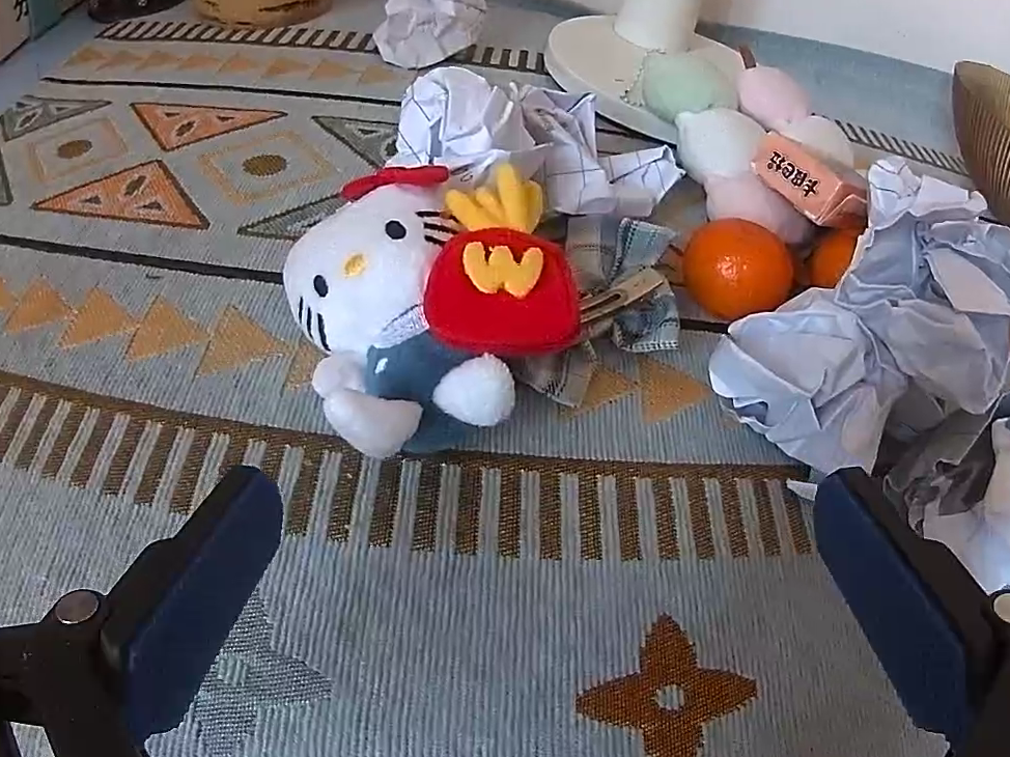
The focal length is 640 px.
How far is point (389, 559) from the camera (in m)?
0.140
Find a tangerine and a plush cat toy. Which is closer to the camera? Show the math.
Tangerine: at (737, 265), depth ≈ 21.0 cm
Plush cat toy: at (415, 308), depth ≈ 15.6 cm
Compare the depths: 15.6 < 21.0
Closer to the camera: plush cat toy
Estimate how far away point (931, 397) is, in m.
0.159
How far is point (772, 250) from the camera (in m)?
0.214
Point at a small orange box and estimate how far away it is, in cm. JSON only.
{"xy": [818, 187], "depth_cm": 22.4}
